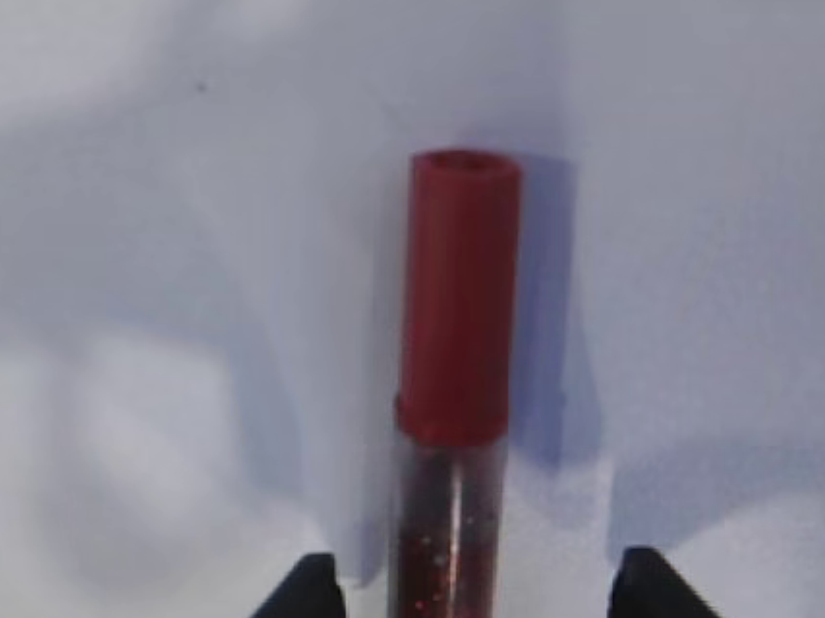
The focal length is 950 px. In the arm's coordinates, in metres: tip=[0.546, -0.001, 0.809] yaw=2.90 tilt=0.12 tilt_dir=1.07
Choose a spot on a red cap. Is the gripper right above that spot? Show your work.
Red cap: at (466, 192)
Where the gripper would land: (472, 572)
Gap right in the picture ≈ -0.001 m
Gap up in the picture ≈ 0.049 m
Picture right, in the arm's axes = (cos(yaw), sin(yaw)) = (cos(2.90), sin(2.90)) = (-0.971, 0.239)
Picture up, in the arm's axes = (-sin(yaw), cos(yaw)) = (-0.239, -0.971)
Move = gap right * picture right + gap up * picture up = -0.001 * (-0.971, 0.239) + 0.049 * (-0.239, -0.971) = (-0.011, -0.048) m
New position = tip + move = (0.546, -0.001) + (-0.011, -0.048) = (0.535, -0.049) m
Distance to move = sqrt((-0.011)^2 + (-0.048)^2) = 0.049 m
Lined up (within 0.02 m)? 0.049 >= 0.02, so no
